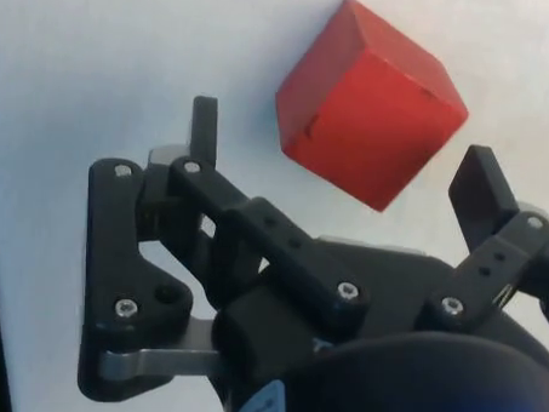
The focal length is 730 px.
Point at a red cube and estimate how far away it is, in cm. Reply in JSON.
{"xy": [367, 106], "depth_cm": 25.7}
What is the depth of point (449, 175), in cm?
33.4
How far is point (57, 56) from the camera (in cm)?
29.9
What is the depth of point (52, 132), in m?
0.320
